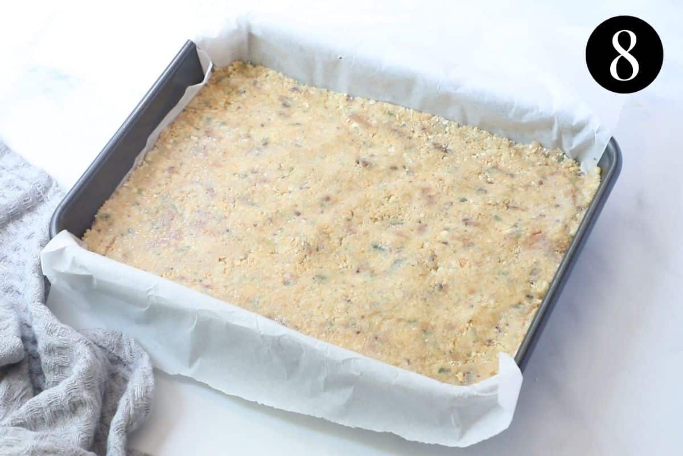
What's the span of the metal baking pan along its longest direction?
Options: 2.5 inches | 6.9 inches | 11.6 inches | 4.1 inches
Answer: 11.6 inches
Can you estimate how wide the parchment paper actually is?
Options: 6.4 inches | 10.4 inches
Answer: 10.4 inches
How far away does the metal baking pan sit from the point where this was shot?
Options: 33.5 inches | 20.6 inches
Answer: 33.5 inches
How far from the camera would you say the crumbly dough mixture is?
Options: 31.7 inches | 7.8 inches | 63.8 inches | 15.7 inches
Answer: 31.7 inches
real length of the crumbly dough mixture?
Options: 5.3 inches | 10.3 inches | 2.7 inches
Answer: 10.3 inches
